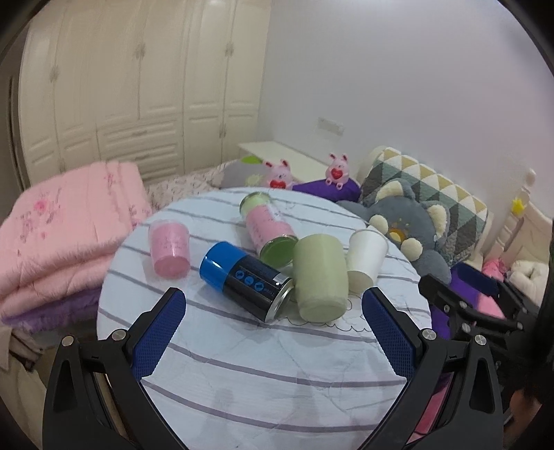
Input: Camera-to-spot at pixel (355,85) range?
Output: The camera sees the spot at pixel (355,85) at a depth of 107.5 centimetres.
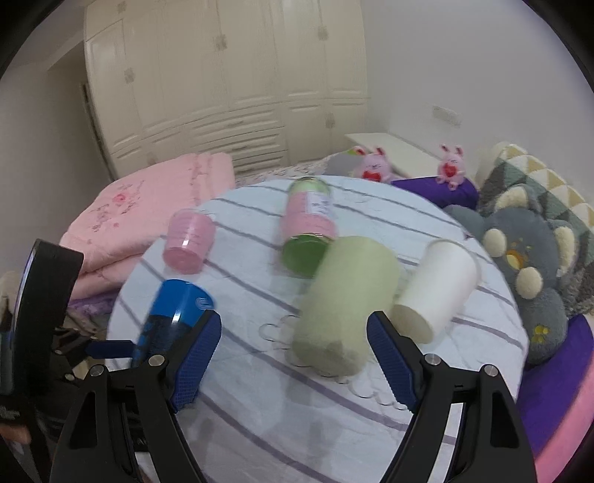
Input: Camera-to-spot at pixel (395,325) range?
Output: The camera sees the spot at pixel (395,325) at a depth of 19.4 centimetres.
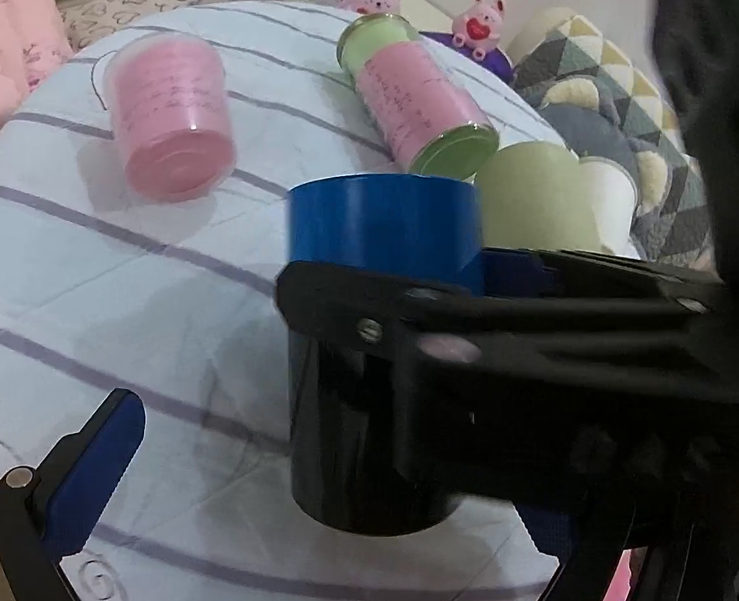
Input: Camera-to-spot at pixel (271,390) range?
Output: The camera sees the spot at pixel (271,390) at a depth of 16.1 centimetres.
